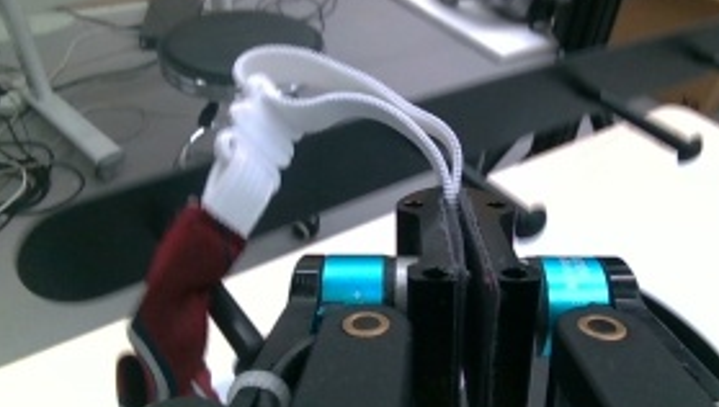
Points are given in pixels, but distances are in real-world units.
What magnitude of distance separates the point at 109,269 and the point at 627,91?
16.8 centimetres

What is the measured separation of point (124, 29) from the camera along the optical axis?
2092mm

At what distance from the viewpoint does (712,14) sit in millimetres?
1621

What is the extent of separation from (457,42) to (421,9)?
0.278 metres

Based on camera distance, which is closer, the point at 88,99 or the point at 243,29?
the point at 243,29

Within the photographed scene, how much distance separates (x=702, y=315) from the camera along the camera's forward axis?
33.6 cm

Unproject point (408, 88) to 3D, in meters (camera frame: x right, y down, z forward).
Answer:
(0.168, -0.387, 1.890)

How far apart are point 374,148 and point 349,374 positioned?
0.076m

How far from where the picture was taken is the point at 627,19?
187.0 centimetres

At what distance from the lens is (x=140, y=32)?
2001 mm

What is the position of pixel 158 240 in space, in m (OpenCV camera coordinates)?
(-0.040, 0.008, 0.115)

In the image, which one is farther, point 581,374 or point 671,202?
point 671,202

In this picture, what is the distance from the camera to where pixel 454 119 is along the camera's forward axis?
0.146 m

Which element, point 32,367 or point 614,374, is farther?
point 32,367

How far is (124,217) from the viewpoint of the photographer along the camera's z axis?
4.25 inches

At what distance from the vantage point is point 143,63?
189.9cm

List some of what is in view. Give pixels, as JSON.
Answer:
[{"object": "dark red striped bow tie", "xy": [179, 294]}, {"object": "white elastic cord", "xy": [418, 135]}]

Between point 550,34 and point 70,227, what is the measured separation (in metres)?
2.346
